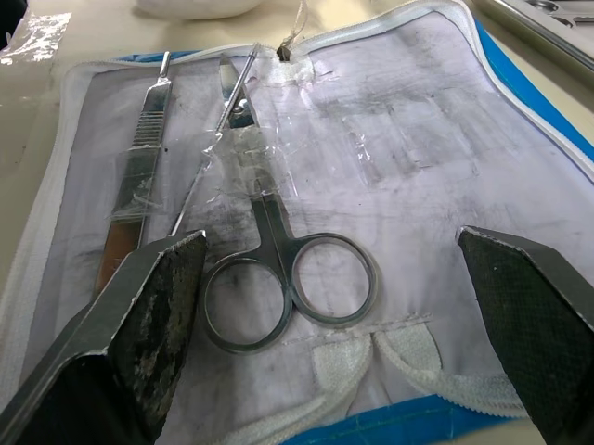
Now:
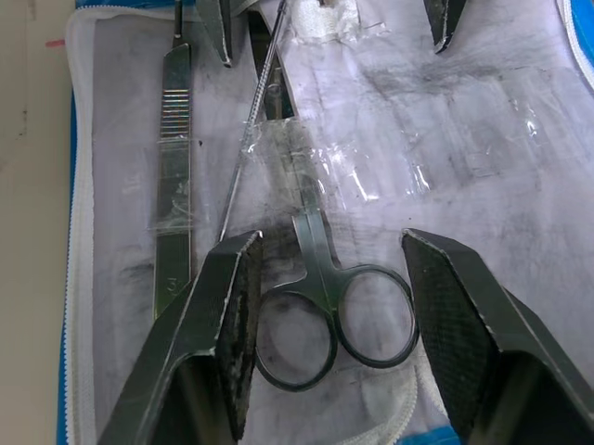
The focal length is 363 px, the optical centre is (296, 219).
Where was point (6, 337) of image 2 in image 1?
out of view
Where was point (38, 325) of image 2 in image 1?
out of view
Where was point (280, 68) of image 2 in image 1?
[246, 98]
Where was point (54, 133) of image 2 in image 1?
[39, 152]
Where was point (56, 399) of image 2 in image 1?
out of view
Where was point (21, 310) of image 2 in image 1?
out of view
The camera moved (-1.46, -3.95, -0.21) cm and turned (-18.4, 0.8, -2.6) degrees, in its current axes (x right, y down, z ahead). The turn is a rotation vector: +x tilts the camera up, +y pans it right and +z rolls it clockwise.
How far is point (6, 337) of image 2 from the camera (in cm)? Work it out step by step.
Same point in image 1: out of view, so can't triangulate
Depth by eye ≈ 9.4 cm
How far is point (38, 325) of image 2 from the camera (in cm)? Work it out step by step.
Same point in image 1: out of view, so can't triangulate
Depth by eye ≈ 9.5 cm
